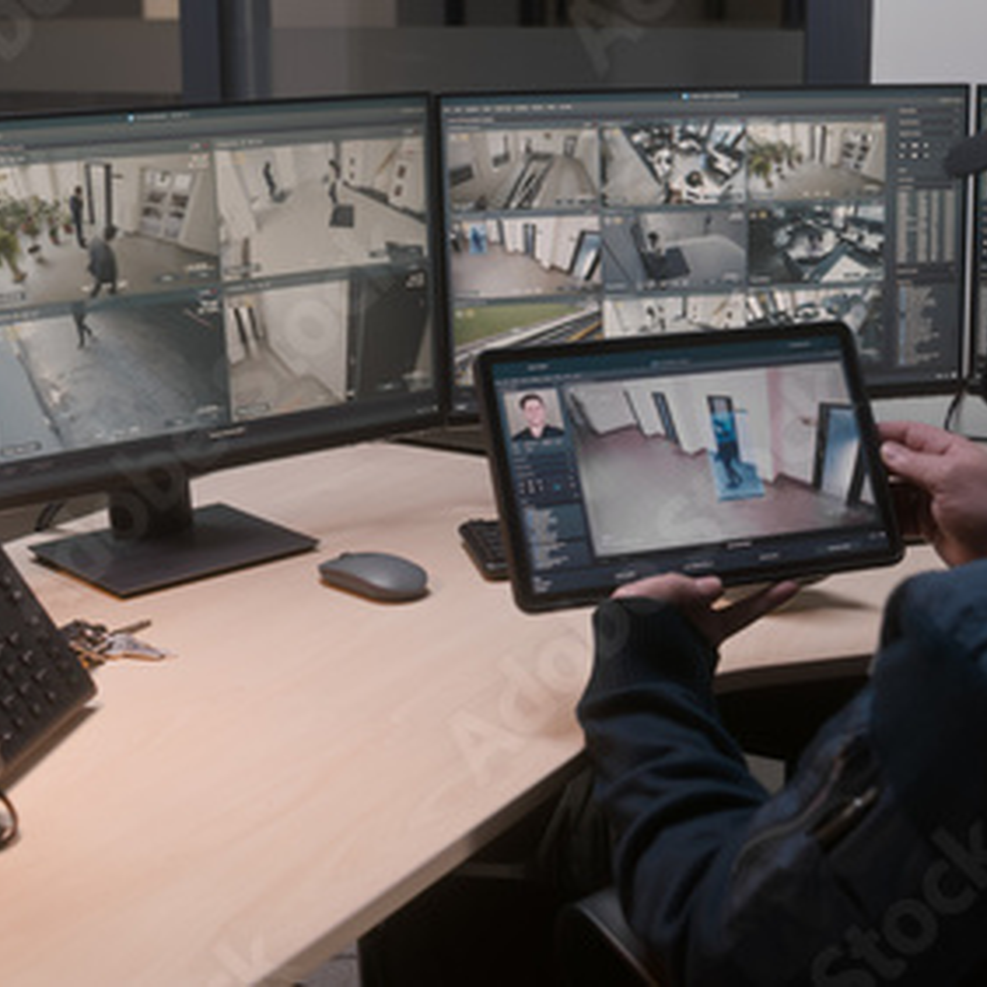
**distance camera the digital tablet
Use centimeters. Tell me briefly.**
The digital tablet sits about 211 cm away.

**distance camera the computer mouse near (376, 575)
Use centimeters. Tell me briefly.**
The computer mouse near (376, 575) sits about 219 cm away.

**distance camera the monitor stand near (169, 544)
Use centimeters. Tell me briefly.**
The monitor stand near (169, 544) sits about 227 cm away.

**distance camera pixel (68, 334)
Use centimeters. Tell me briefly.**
Pixel (68, 334) sits about 213 cm away.

